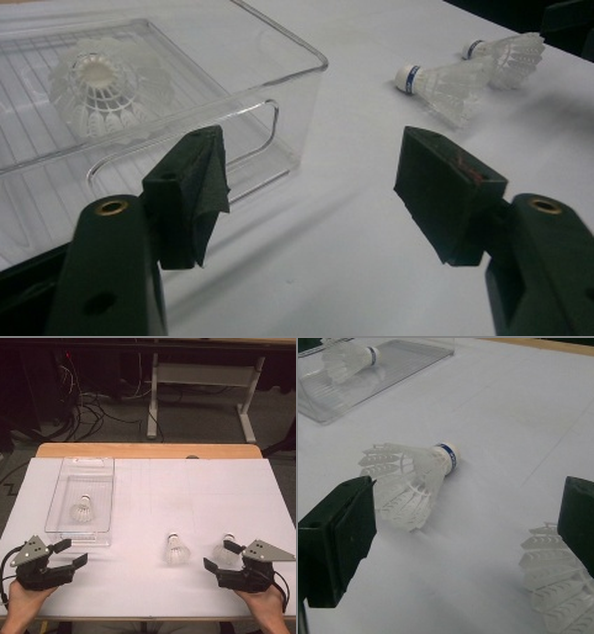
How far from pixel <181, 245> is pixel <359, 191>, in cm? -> ~14.7 cm
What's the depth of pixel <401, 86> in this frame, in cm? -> ~30.2 cm
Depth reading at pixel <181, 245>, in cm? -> ~7.8 cm
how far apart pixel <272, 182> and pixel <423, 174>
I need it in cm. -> ~11.7 cm
